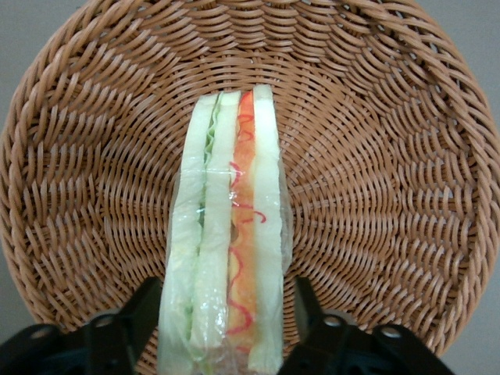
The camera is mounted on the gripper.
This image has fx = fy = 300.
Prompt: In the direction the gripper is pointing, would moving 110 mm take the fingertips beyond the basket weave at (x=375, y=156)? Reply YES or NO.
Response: YES

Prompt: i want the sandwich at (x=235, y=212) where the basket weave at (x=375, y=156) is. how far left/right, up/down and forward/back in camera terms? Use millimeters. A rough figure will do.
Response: 91 mm right; 33 mm up; 69 mm forward

